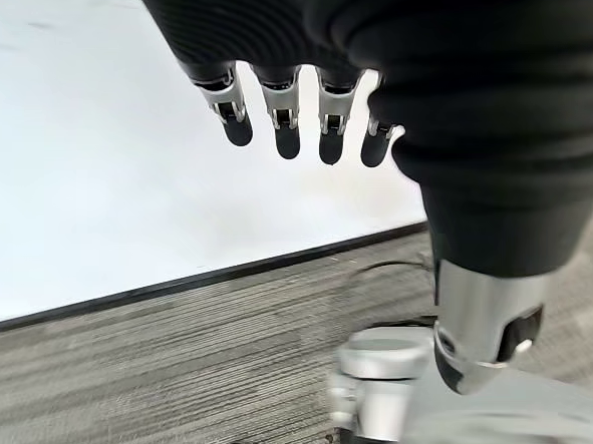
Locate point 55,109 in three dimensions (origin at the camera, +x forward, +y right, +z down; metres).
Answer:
(0.403, -0.295, -0.138)

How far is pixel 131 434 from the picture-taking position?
481 mm

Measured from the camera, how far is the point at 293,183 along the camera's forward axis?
0.520 meters

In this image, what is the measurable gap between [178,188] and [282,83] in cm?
38.7

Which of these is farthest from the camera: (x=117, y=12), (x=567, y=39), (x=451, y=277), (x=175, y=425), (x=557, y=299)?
(x=557, y=299)

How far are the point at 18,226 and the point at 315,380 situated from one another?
508 mm

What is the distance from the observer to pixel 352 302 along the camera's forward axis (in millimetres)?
575

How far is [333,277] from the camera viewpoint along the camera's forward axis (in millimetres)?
589

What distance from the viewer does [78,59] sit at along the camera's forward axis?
38.5 cm

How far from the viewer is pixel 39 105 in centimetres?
39.7

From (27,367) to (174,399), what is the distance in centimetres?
23.8

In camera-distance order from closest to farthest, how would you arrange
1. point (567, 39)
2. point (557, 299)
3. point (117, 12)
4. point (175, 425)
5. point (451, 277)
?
1. point (567, 39)
2. point (451, 277)
3. point (117, 12)
4. point (175, 425)
5. point (557, 299)

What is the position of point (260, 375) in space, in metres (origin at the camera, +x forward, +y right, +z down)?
(0.520, -0.061, 0.259)

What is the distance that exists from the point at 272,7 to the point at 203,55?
27 millimetres

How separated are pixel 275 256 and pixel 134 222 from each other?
238 millimetres

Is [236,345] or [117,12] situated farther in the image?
[236,345]

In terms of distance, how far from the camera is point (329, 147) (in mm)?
192

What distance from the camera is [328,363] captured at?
53.4 centimetres

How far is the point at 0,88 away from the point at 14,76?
0.074ft

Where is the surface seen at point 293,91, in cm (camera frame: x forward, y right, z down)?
(15.4, -0.1, -6.3)

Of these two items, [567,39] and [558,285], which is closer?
[567,39]

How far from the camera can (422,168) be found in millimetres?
58

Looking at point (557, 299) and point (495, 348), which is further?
point (557, 299)
